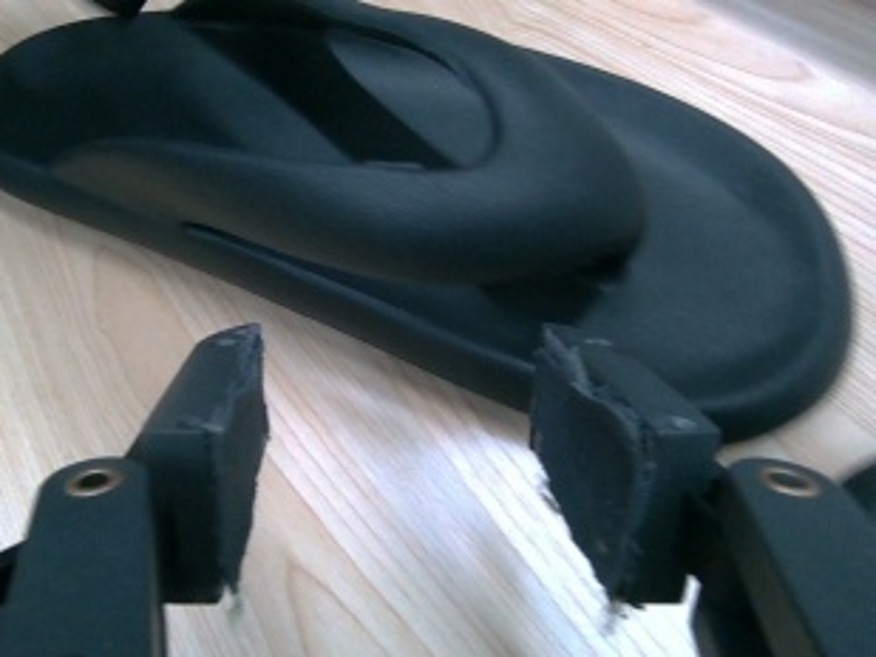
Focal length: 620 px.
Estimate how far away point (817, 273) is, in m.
0.152
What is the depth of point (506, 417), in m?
0.160
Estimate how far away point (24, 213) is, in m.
0.225
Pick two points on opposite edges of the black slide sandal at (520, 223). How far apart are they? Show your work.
Physical span ≈ 28.1 cm
Edge pixels: (29, 40), (847, 346)
Apparent span = √((847 − 29)² + (346 − 40)²) = 873 px
